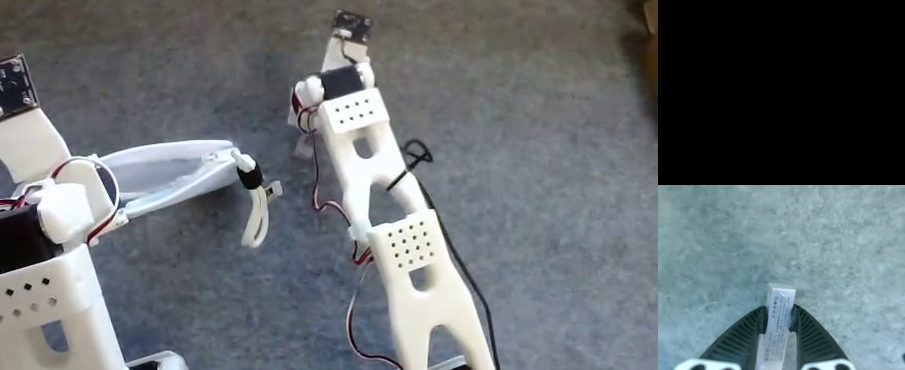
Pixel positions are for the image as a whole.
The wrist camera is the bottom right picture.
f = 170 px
Between the surface at [893, 206] and the surface at [699, 274], the object deeper in the scene is the surface at [699, 274].
The depth of the surface at [679, 353] exceeds that of the surface at [675, 199] by 22 mm.
Straight-line distance, the surface at [679, 353] to the white labelled stick near [780, 296]: 116 mm.
The surface at [699, 274] lies at a distance from the surface at [893, 206] of about 148 mm.
The white labelled stick near [780, 296] sits 115 mm from the camera.
The estimated distance from the surface at [771, 338] to the surface at [675, 199] is 128 mm.
In this image, the depth of the surface at [721, 267] is roughly 138 mm.
The real-world distance between the surface at [807, 301] and the surface at [721, 267] is approximately 72 mm.
